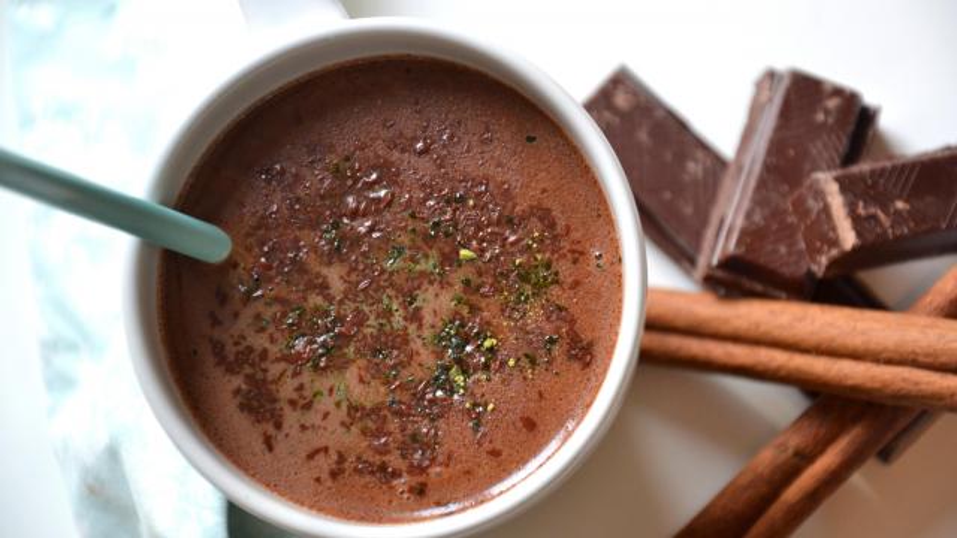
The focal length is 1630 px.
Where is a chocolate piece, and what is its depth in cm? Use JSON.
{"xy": [772, 180], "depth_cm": 30.0}
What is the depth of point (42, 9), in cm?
30.7
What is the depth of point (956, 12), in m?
0.31
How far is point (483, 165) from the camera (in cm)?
27.1
